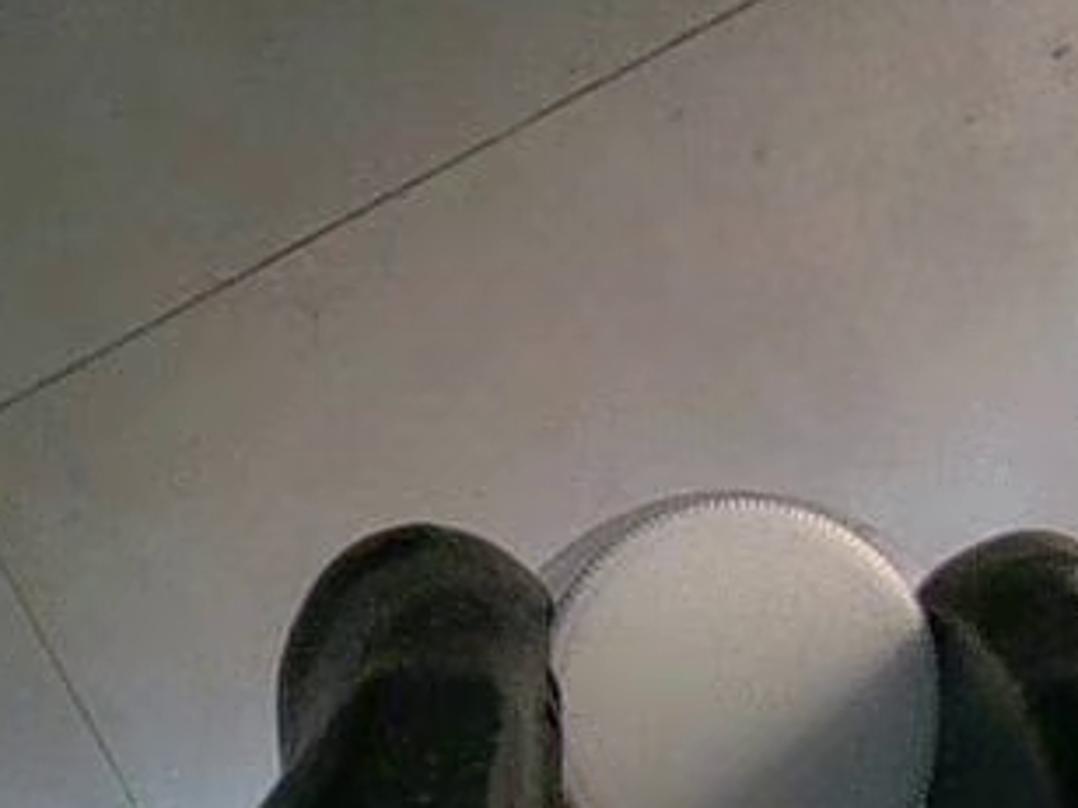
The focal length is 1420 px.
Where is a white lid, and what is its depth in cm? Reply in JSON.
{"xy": [747, 662], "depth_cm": 9.5}
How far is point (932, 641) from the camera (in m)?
0.10
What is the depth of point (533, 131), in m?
0.63
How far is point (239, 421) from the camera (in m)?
0.66
